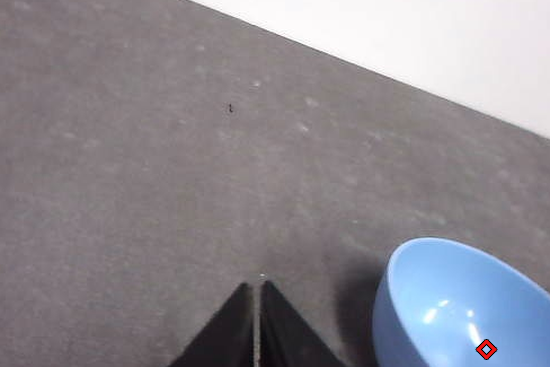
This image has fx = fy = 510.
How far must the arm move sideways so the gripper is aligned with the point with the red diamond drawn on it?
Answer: The horizontal offset in the image from the tool tip to the point with the red diamond drawn on it is 13.6 centimetres right.
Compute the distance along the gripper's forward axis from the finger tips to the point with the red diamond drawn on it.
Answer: Projected onto the approach axis, the distance from the fingertips to the point with the red diamond drawn on it comes to 14.8 centimetres.
